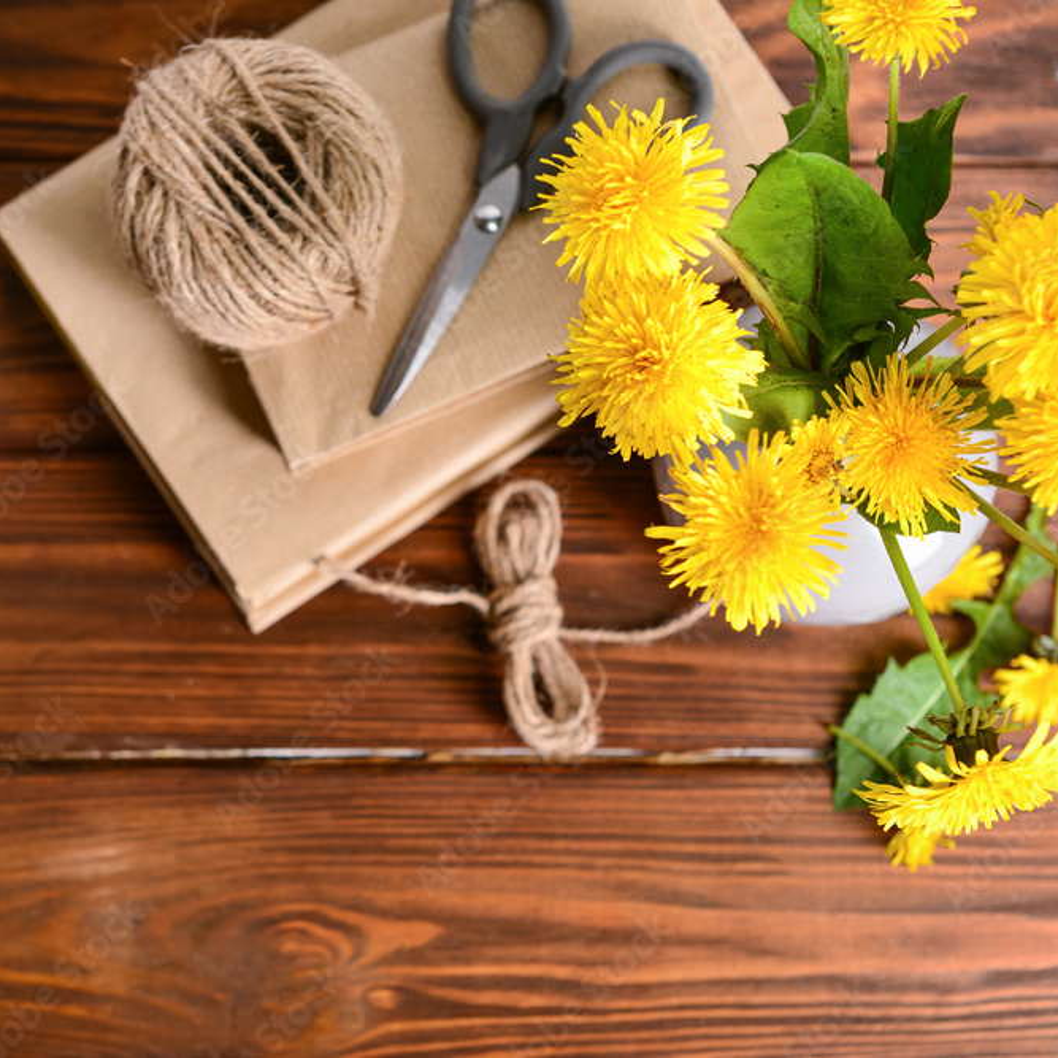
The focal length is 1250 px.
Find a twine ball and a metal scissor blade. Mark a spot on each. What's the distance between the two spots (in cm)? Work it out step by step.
Twine ball: pixel (254, 191), depth ≈ 33.0 cm
Metal scissor blade: pixel (452, 283), depth ≈ 35.7 cm
Gap across the image ≈ 5.7 cm
Depth gap = 35.7 - 33.0 = 2.7 cm
Distance = √(gap across the image² + depth gap²) = √(5.7² + 2.7²) = 6.3 cm
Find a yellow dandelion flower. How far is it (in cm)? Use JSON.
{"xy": [987, 784], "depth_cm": 24.2}
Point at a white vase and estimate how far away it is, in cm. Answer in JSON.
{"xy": [866, 551], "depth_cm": 32.0}
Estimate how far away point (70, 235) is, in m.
0.378
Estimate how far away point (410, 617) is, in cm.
40.1
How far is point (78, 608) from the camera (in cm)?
40.3
